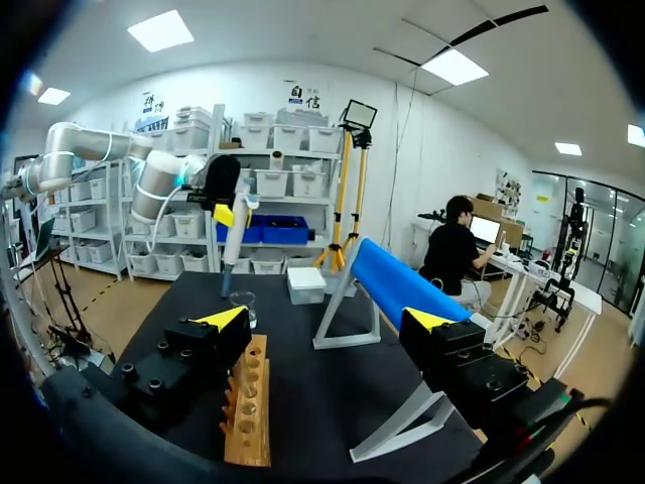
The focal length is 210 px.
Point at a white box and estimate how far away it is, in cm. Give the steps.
Location: (272, 180)
Edges: (272, 170), (272, 197)
Size in the image = 197 - 170 = 27 px
Physical size ≈ 22.5 cm
Distance = focal length × physical size / size in the image = 210 × 22.5 / 27 = 175.0 cm
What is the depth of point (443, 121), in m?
2.519
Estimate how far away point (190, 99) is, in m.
1.764
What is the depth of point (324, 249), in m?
2.480
